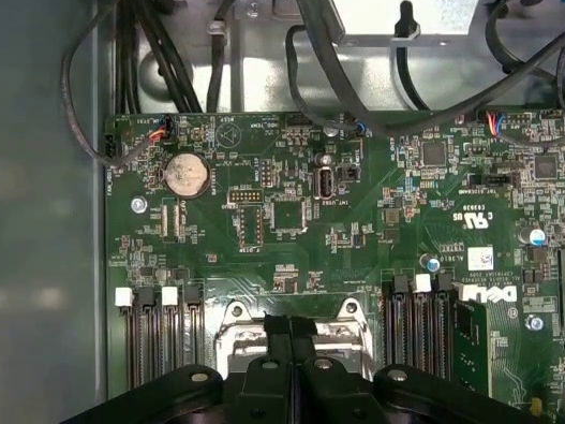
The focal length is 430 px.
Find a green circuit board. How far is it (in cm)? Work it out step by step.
Pixel: (267, 214)
Edges: (106, 257), (559, 268)
Size in pixels = sqrt((559 - 106)^2 + (268 - 257)^2) = 453 px
Actual size: about 22.8 cm
Depth = focal length * actual size / size in pixels = 430 * 22.8 / 453 = 21.6 cm
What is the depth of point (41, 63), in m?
0.150
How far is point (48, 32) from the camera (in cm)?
15.7
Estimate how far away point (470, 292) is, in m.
0.191
